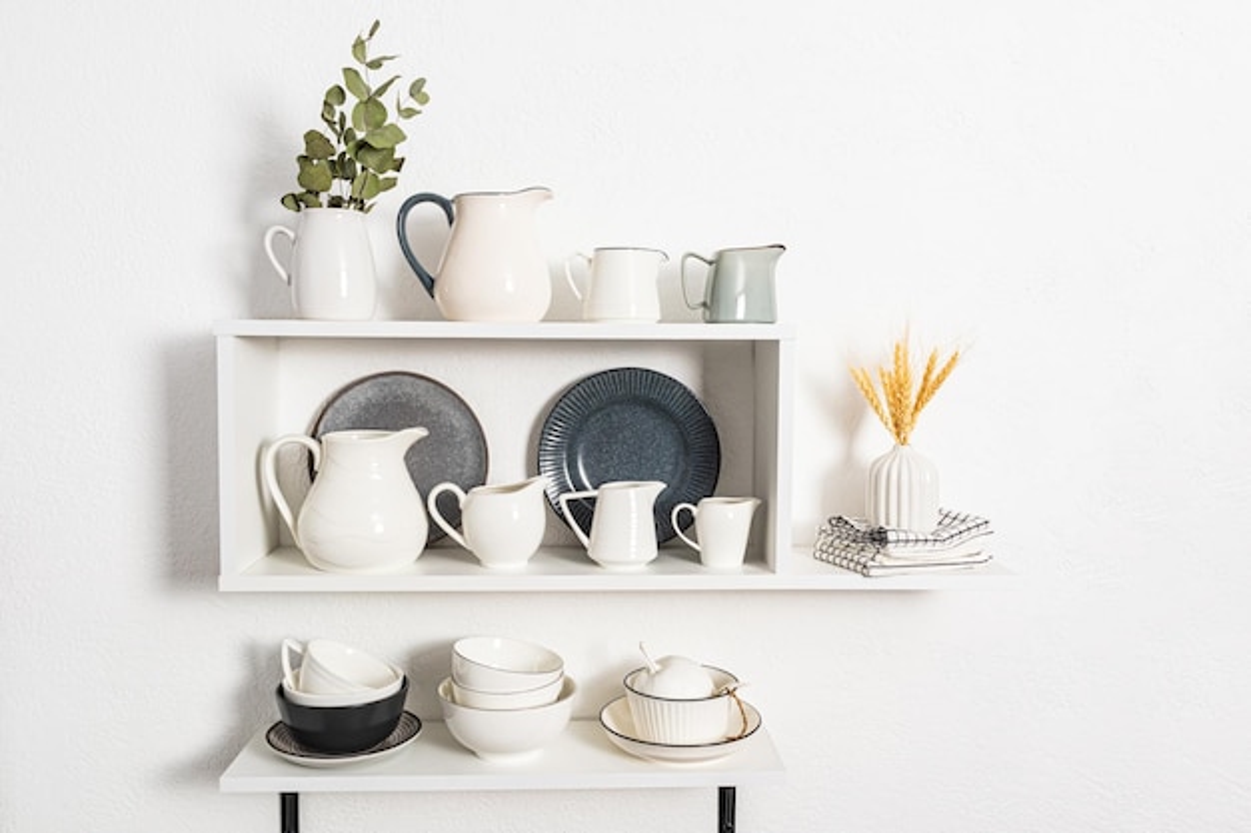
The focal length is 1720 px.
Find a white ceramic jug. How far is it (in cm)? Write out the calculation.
Position in the image: (354, 502)
Edges: (296, 434), (408, 562)
Size in pixels = √((408 - 296)² + (562 - 434)²) = 170 px
Actual size ≈ 19.8 cm
Depth = focal length × actual size / size in pixels = 1720 × 19.8 / 170 = 200.3 cm
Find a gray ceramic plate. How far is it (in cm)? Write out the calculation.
Position in the image: (630, 442)
Edges: (540, 436), (720, 448)
Size in pixels = √((720 - 540)² + (448 - 436)²) = 180 px
Actual size ≈ 22.5 cm
Depth = focal length × actual size / size in pixels = 1720 × 22.5 / 180 = 215.0 cm
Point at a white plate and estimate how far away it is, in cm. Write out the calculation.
Position in the image: (670, 752)
Edges: (604, 730), (750, 740)
Size in pixels = √((750 - 604)² + (740 - 730)²) = 146 px
Actual size ≈ 17.8 cm
Depth = focal length × actual size / size in pixels = 1720 × 17.8 / 146 = 209.7 cm
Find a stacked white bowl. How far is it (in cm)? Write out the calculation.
Position in the image: (506, 698)
Edges: (440, 684), (572, 712)
Size in pixels = √((572 - 440)² + (712 - 684)²) = 135 px
Actual size ≈ 15.8 cm
Depth = focal length × actual size / size in pixels = 1720 × 15.8 / 135 = 201.3 cm
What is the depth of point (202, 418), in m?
2.157
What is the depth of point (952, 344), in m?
2.186
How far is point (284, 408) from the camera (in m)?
2.152
